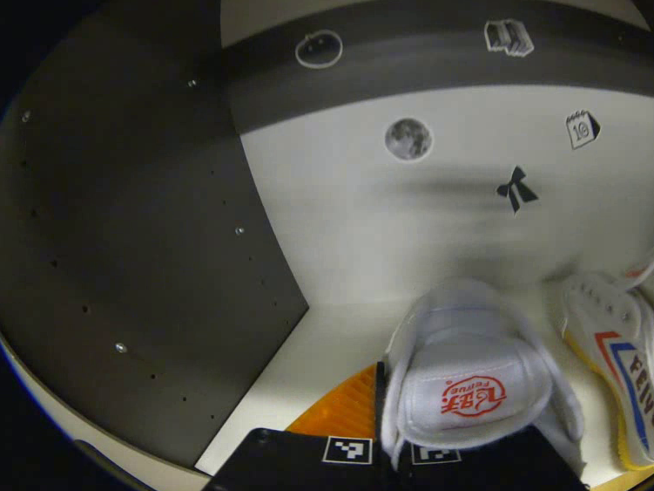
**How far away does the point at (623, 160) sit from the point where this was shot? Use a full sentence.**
In camera coordinates, the point at (623, 160) has a depth of 14.7 cm.

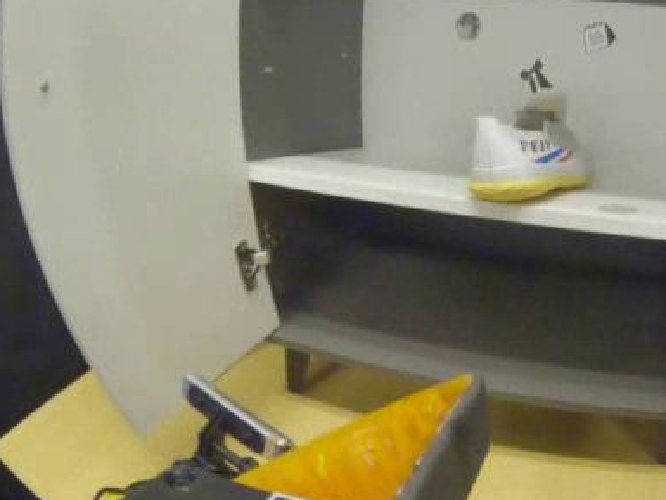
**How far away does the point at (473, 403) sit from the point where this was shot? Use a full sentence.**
In camera coordinates, the point at (473, 403) has a depth of 14.4 cm.

